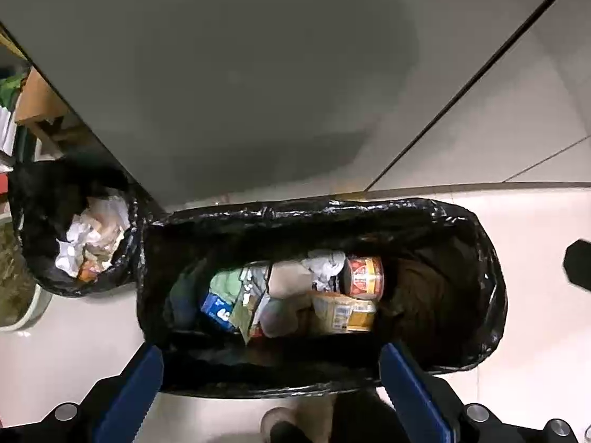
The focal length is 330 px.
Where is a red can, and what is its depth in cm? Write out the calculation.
Position in the image: (364, 276)
Edges: (349, 277), (384, 279)
Size in the image = √((384 - 349)² + (279 - 277)²) = 35 px
Physical size ≈ 7.0 cm
Distance = focal length × physical size / size in the image = 330 × 7.0 / 35 = 66.0 cm
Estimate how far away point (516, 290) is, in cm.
68.5
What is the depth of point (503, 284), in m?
0.327
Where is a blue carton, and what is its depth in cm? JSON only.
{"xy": [220, 311], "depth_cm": 60.2}
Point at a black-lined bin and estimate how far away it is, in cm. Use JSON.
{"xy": [446, 220], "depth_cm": 35.1}
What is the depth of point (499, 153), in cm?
46.4
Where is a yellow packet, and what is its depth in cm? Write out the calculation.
Position in the image: (343, 313)
Edges: (314, 312), (375, 312)
Size in the image = 375 - 314 = 61 px
Physical size ≈ 12.6 cm
Distance = focal length × physical size / size in the image = 330 × 12.6 / 61 = 68.2 cm
